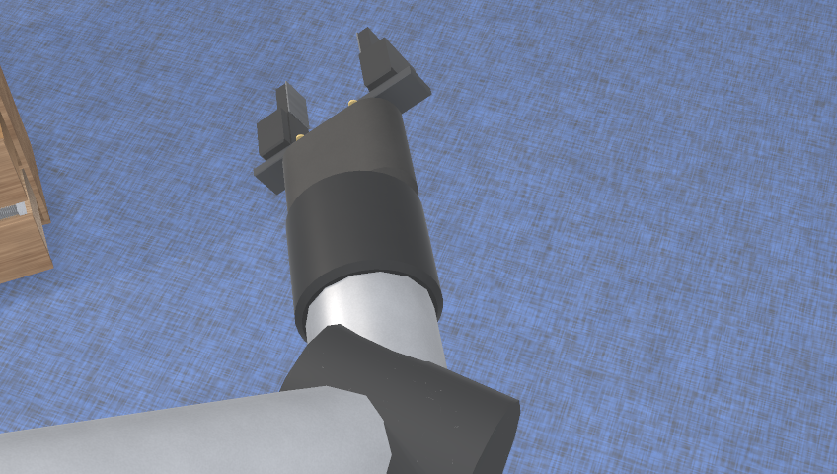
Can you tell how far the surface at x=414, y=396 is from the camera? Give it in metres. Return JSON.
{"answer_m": 0.45}
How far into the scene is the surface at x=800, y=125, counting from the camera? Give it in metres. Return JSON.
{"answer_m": 2.19}
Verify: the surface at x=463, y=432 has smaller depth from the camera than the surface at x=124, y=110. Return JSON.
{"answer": true}
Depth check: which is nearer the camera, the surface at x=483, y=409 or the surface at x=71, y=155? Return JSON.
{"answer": "surface at x=483, y=409"}
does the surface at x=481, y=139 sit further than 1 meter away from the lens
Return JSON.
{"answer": true}
